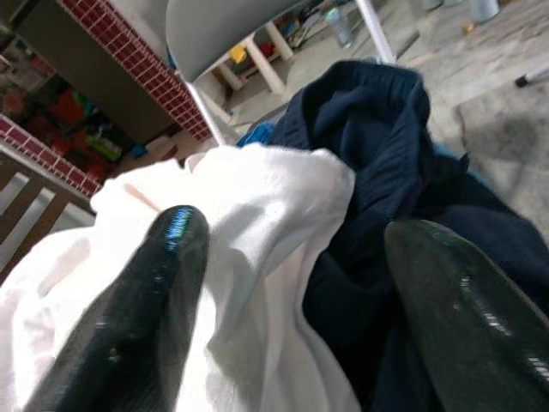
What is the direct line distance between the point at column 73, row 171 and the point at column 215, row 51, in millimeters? The point at column 73, row 171 and the point at column 215, row 51 are 772 millimeters apart.
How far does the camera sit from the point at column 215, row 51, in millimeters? In this image, the depth of the point at column 215, row 51 is roughly 772 millimeters.
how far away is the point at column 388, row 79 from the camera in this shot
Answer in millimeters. The estimated depth of the point at column 388, row 79 from the camera is 226 millimeters.
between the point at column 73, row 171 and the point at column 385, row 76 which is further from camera Out of the point at column 73, row 171 and the point at column 385, row 76, the one further from the camera is the point at column 73, row 171.
